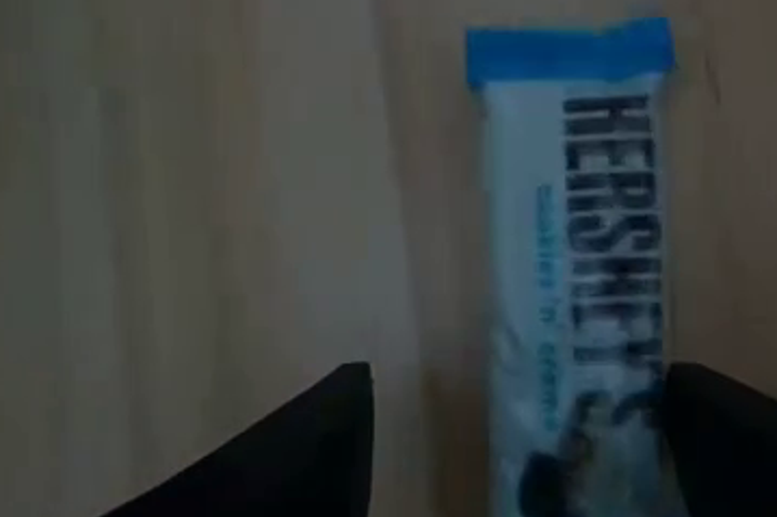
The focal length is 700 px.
In its own frame, the gripper should go toward the blue-and-white candy bar @ 585,314 by 0.9 centimetres right and 1.2 centimetres up.
In camera coordinates, the blue-and-white candy bar @ 585,314 has a depth of 10.7 centimetres.
